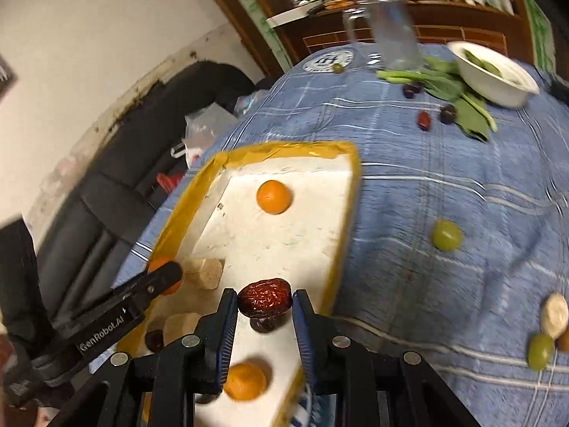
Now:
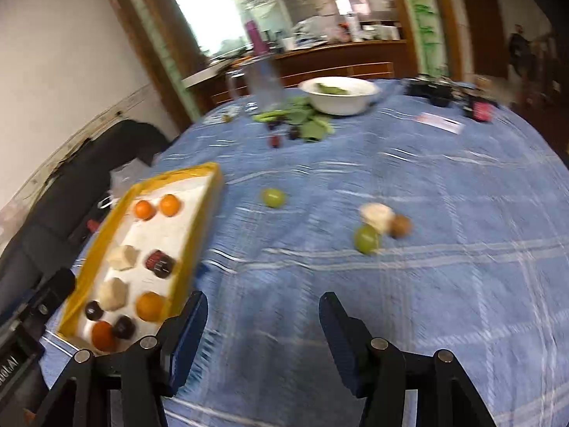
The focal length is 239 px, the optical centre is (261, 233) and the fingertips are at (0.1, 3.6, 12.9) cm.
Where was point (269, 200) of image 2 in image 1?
[442, 240]
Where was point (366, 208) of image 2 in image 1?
[551, 302]
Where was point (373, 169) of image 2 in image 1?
[560, 230]
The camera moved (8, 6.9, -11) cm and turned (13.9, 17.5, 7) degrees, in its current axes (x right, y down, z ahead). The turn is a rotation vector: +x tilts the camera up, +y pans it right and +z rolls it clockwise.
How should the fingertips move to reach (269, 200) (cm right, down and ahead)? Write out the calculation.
Match in image 1: (442, 240)
Lens distortion: too large to triangulate
Depth ~ 28.1 cm
Right of the camera = (x - centre x) * depth / focal length = (269 - 261) * 28.1 / 239 = 0.9 cm
Down from the camera = (y - centre y) * depth / focal length = (200 - 233) * 28.1 / 239 = -3.9 cm
From the fingertips = (right, down, depth) - fingertips = (0.9, -3.9, 28.1) - (0.1, 3.6, 12.9) = (0.8, -7.5, 15.2) cm
Between the fingers? no
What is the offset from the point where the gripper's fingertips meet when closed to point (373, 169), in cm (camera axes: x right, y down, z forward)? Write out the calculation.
Match in image 1: (560, 230)
Lens distortion: too large to triangulate
Depth ~ 26.8 cm
Right of the camera ~ 14.0 cm
Down from the camera ~ -8.0 cm
From the fingertips = (right, down, depth) - fingertips = (14.0, -8.0, 26.8) - (0.1, 3.6, 12.9) = (13.9, -11.6, 13.9) cm
Between the fingers? no
